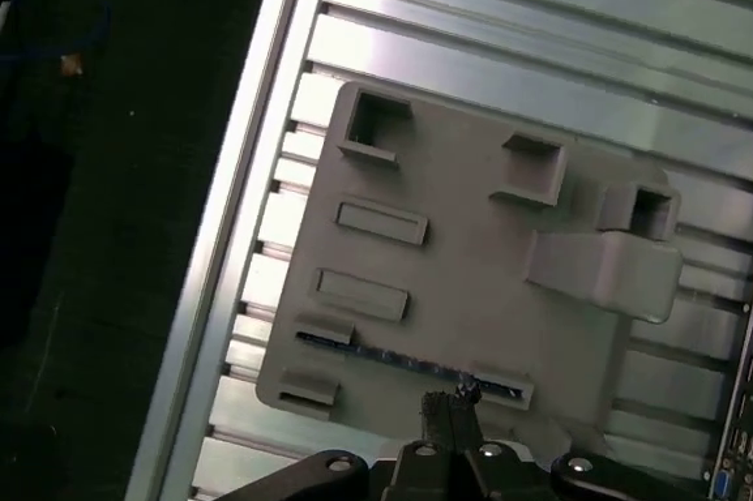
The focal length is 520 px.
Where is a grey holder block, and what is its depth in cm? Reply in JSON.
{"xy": [616, 270], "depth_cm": 18.6}
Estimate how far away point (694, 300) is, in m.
0.335
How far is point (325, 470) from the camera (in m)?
0.107
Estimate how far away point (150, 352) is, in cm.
111.7
